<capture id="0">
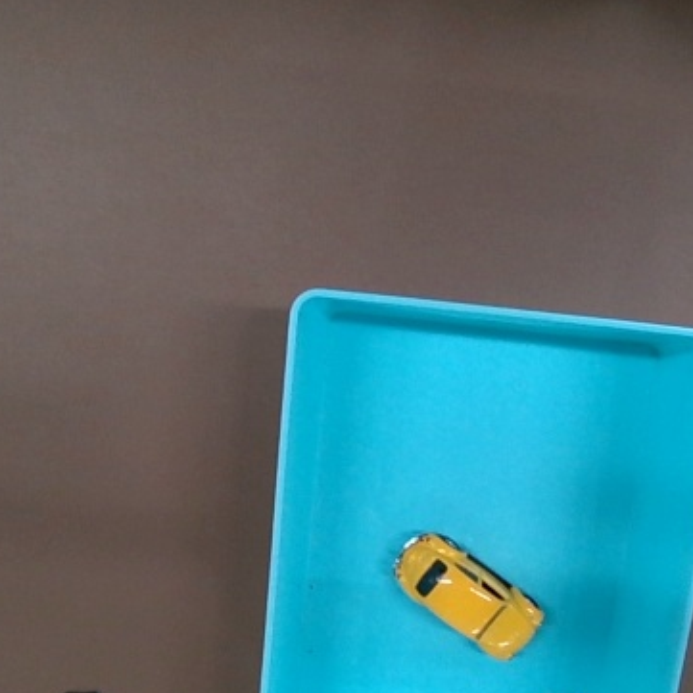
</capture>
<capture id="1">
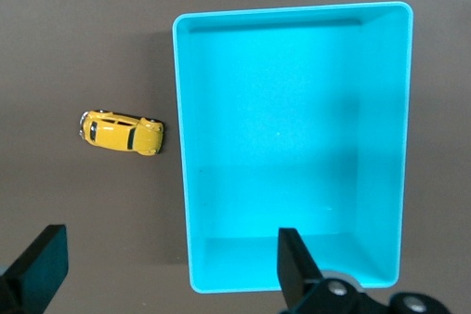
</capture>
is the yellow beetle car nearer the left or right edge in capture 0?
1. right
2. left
1
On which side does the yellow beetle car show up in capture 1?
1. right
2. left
2
